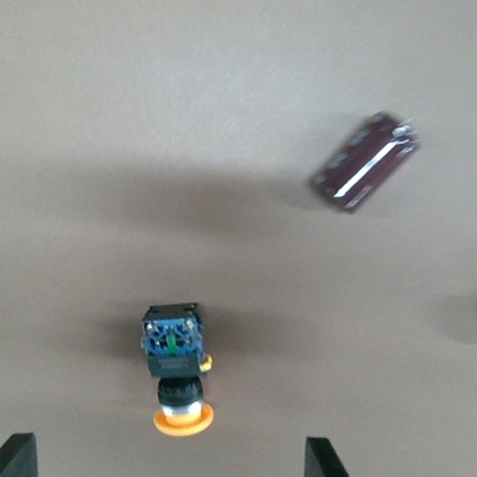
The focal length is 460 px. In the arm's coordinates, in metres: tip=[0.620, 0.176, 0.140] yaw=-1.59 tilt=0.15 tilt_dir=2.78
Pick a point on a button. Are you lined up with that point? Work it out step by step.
Button: pixel (175, 351)
Spot straight below the gripper: (194, 333)
Error right in the image ≈ -0.011 m
Error up in the image ≈ -0.011 m
Image right, in the arm's axes = (cos(yaw), sin(yaw)) = (cos(-1.59), sin(-1.59)) = (-0.019, -1.000)
Image up, in the arm's axes = (-sin(yaw), cos(yaw)) = (1.000, -0.019)
Move = error right * image right + error up * image up = -0.011 * (-0.019, -1.000) + (-0.011) * (1.000, -0.019) = (-0.011, 0.011) m
New position = tip + move = (0.620, 0.176) + (-0.011, 0.011) = (0.609, 0.187) m
Distance to move = sqrt((-0.011)^2 + 0.011^2) = 0.016 m
Lined up (within 0.02 m)? 0.016 < 0.02, so yes
